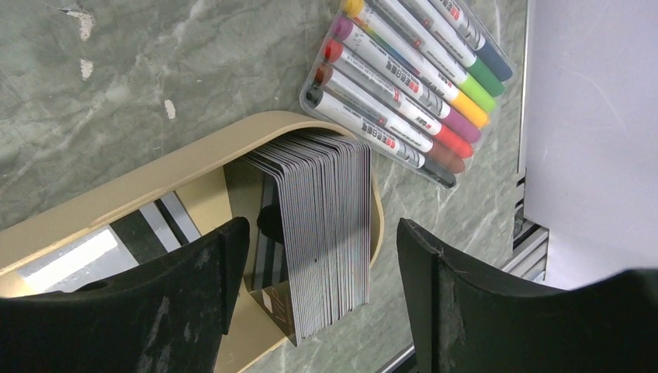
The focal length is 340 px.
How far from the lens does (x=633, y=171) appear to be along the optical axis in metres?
0.303

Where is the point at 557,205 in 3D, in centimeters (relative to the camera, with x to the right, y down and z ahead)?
(25.7, 2.4, 38.5)

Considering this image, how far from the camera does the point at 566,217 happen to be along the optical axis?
384 mm

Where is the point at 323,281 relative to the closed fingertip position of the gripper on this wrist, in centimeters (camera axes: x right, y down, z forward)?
(0.1, 2.4, 0.0)

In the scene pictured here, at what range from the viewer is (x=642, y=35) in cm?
25.3

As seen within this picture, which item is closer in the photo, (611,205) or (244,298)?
(244,298)

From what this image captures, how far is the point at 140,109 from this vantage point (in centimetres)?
14.0

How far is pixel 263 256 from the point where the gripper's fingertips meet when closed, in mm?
31

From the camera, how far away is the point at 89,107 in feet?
0.429

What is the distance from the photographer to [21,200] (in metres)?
0.129

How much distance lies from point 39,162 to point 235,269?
0.281 ft

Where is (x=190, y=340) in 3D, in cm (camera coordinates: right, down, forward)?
(-3.9, 4.2, 9.0)

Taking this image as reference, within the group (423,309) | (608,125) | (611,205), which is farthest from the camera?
(611,205)

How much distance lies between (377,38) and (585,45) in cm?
22.3

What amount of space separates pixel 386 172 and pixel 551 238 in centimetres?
31.0

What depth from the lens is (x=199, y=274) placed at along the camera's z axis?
0.096 meters

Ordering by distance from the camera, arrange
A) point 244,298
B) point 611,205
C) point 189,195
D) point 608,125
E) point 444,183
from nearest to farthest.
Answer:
point 189,195 < point 244,298 < point 444,183 < point 608,125 < point 611,205

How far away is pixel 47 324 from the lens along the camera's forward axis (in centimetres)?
4.7

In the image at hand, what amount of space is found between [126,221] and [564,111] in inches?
14.68

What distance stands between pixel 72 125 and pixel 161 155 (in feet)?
0.110

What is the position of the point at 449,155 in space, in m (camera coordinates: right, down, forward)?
(0.081, -0.020, 0.237)

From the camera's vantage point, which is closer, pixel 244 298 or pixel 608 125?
pixel 244 298

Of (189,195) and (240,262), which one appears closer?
(240,262)

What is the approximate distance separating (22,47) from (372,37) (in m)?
0.145

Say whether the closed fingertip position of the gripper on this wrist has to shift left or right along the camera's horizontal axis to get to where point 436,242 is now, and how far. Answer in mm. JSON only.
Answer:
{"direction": "right", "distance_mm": 39}

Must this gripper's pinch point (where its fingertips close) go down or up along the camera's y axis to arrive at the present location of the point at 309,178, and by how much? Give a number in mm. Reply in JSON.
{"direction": "up", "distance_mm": 21}

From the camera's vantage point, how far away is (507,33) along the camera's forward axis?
25.0cm
